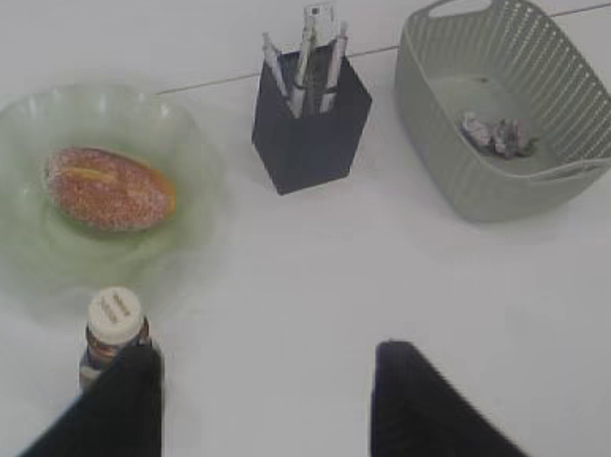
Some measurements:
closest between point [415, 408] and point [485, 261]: point [415, 408]
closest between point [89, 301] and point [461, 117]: point [89, 301]
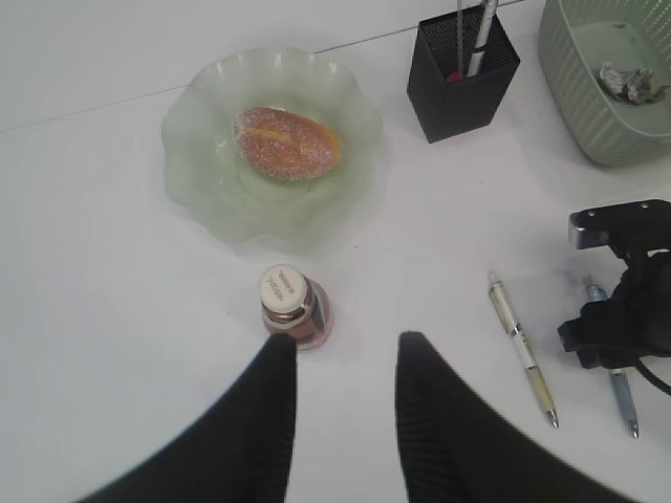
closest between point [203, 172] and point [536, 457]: point [536, 457]
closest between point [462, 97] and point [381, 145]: point [462, 97]
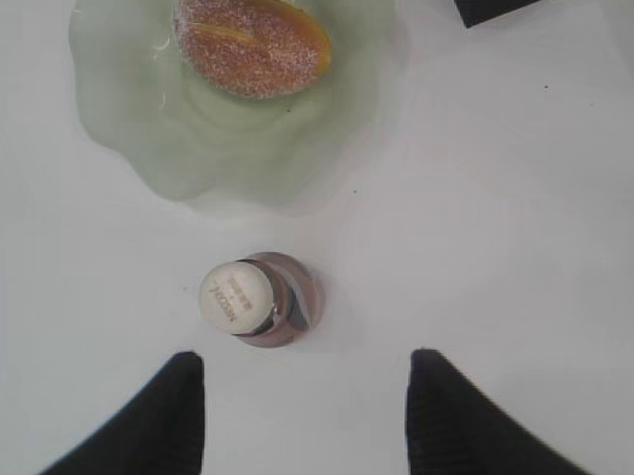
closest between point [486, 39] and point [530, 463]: point [530, 463]
